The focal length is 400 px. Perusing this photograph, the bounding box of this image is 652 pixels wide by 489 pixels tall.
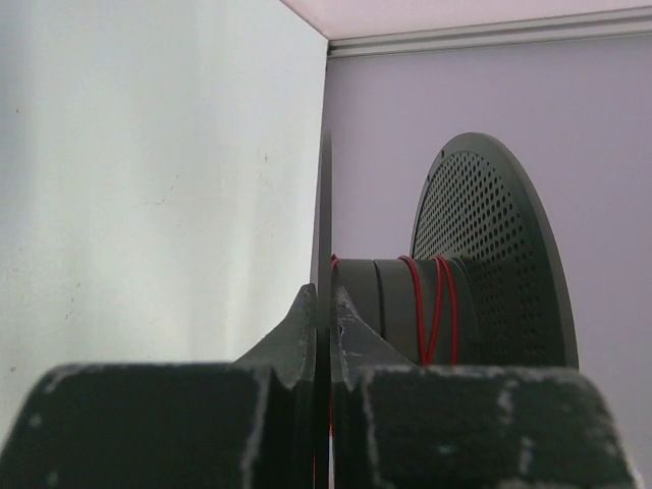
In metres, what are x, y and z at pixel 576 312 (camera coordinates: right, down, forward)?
(0.418, 0.109, 0.668)

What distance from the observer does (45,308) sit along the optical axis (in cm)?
35.9

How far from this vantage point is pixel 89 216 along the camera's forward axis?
383 mm

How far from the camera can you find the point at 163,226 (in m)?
0.47

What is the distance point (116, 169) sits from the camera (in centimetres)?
40.3

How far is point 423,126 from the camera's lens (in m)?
0.76

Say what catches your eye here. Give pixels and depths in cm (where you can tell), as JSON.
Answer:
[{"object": "cables", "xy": [420, 317]}, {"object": "spool", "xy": [489, 255], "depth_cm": 15.9}]

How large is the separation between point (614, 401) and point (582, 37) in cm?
59.4

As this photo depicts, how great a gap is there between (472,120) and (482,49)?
0.12m

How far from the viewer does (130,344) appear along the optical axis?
0.45 m

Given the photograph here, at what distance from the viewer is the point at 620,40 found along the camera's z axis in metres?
0.61

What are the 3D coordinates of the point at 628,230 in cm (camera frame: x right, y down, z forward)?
(47.4, -2.7, 62.6)

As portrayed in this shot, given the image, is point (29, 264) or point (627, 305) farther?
point (627, 305)

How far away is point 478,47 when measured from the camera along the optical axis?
70.2 centimetres

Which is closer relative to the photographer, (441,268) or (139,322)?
(441,268)

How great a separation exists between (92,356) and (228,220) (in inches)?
9.58

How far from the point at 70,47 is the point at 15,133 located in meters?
0.09

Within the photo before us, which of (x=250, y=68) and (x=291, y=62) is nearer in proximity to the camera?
(x=250, y=68)
